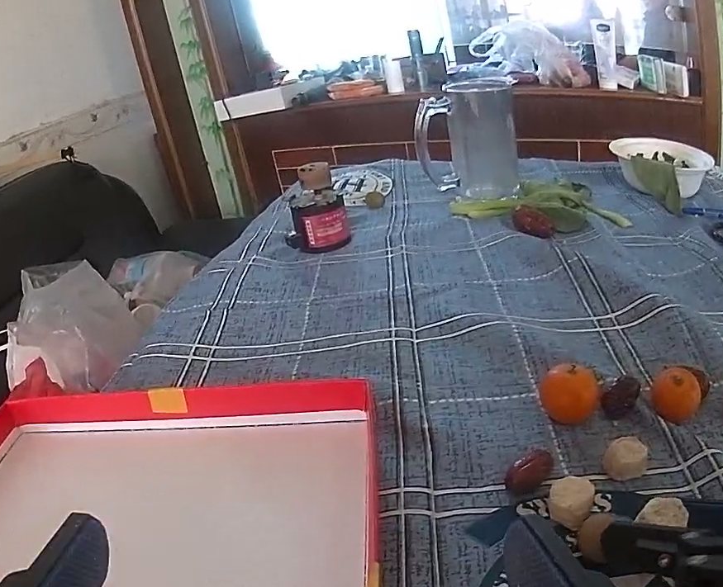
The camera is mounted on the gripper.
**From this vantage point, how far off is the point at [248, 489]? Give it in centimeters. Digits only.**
24.8

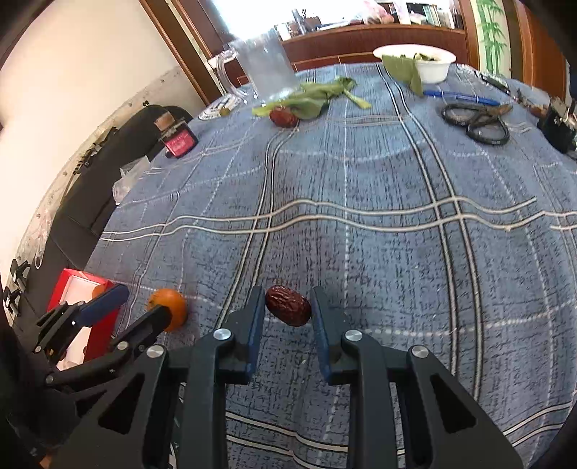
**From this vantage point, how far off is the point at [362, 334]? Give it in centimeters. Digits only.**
7.6

